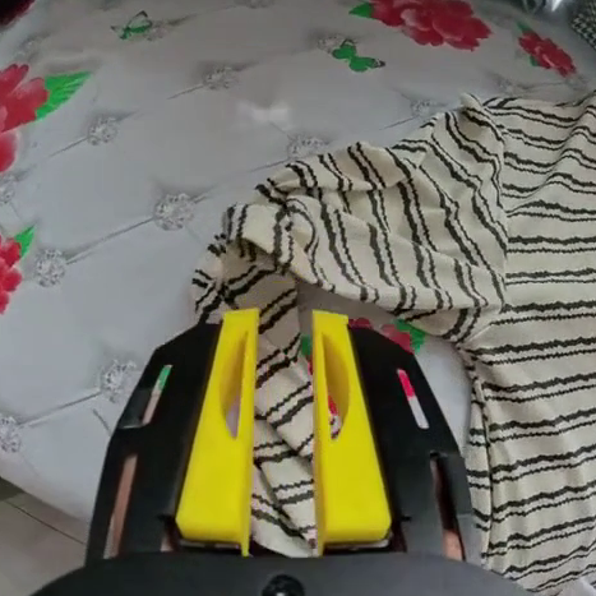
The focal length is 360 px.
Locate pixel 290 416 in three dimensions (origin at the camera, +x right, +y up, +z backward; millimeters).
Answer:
(-5, -75, -222)

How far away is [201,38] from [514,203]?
1.091ft

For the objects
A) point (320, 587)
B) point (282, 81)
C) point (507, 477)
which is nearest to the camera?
point (320, 587)

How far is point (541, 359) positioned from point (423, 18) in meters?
0.37

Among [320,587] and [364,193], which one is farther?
[364,193]

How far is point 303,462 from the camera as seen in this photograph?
0.719ft

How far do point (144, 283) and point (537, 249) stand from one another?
11.96 inches

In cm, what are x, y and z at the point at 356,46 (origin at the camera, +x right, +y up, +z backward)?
(5.8, 24.6, -30.2)

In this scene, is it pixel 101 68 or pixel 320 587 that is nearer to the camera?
pixel 320 587

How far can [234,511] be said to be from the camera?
0.202 ft

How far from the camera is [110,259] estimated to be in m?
0.25

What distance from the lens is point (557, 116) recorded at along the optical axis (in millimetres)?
280

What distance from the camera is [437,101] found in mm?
288

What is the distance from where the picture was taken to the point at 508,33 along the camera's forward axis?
0.32m

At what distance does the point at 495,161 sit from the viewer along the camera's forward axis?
25.4 cm

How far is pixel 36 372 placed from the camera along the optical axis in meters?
0.23

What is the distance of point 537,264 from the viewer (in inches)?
9.68

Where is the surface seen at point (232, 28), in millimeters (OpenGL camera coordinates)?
(-65, 276, -307)

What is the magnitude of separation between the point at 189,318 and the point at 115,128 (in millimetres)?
192

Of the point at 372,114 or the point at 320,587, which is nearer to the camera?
the point at 320,587

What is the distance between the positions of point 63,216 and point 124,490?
278 millimetres

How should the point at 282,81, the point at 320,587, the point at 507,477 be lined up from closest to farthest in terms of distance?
the point at 320,587
the point at 507,477
the point at 282,81

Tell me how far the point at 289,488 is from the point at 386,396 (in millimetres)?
162
